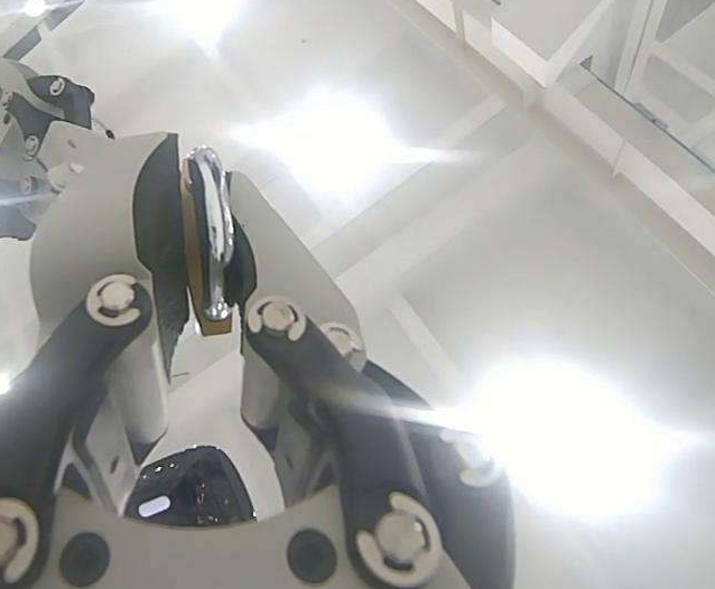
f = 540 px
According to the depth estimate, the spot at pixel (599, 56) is 19.4 feet from the camera.
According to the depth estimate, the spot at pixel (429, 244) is 21.8 feet from the camera.
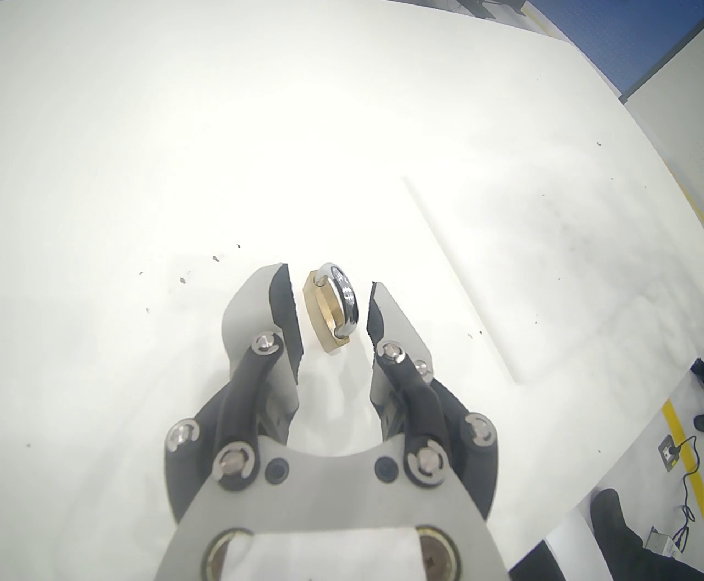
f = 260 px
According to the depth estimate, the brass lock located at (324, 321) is 0.5 feet from the camera.
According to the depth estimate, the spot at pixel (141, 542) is 0.4 feet from the camera.
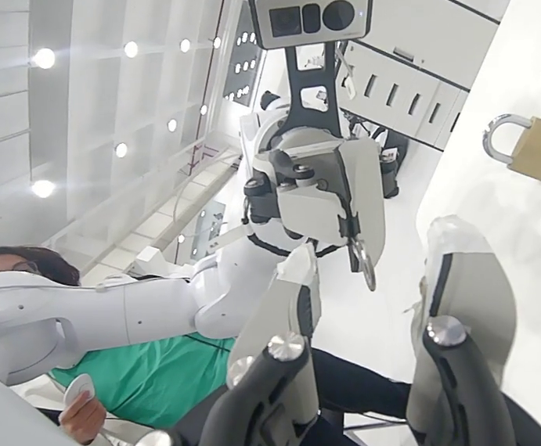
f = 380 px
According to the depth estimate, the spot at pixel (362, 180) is 0.7 feet from the camera.
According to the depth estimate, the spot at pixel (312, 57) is 0.8 feet from the camera.
